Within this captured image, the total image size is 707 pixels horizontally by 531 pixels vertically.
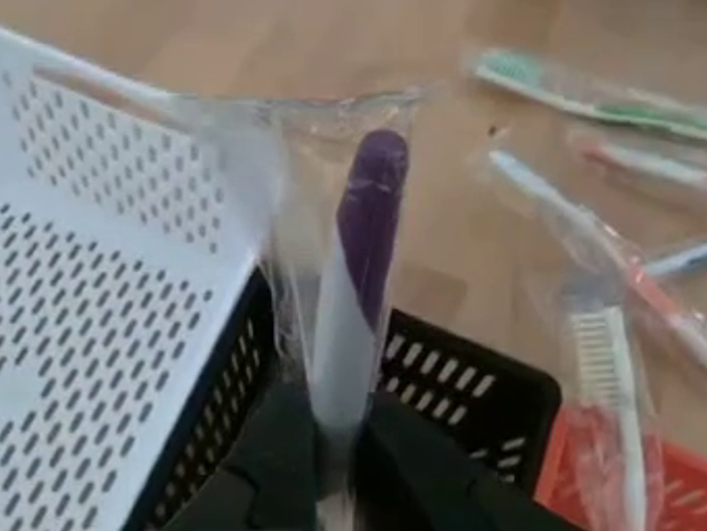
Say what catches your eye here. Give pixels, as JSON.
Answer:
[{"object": "clear wrapper", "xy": [370, 222]}]

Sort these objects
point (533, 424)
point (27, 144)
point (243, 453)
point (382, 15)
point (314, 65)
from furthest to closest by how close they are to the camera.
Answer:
point (382, 15), point (314, 65), point (27, 144), point (533, 424), point (243, 453)

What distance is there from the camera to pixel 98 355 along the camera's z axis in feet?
0.84

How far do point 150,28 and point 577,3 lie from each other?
0.814ft

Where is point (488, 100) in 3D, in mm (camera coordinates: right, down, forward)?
(69, -86, 366)

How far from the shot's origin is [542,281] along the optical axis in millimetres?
318

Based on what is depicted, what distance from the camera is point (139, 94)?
8.69 inches

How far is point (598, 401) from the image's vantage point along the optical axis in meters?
0.22

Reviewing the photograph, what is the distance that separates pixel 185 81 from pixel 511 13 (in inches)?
7.58

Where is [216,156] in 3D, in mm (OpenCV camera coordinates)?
(-48, -38, 234)

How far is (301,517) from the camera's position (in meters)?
0.06

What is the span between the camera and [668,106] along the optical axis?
1.273ft

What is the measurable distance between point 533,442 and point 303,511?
0.17 meters

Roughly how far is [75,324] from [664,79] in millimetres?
339

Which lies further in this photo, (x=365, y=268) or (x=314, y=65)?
(x=314, y=65)

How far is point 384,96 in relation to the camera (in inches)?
13.14

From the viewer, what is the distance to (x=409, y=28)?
1.250 ft

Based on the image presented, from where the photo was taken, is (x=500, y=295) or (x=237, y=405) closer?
(x=237, y=405)
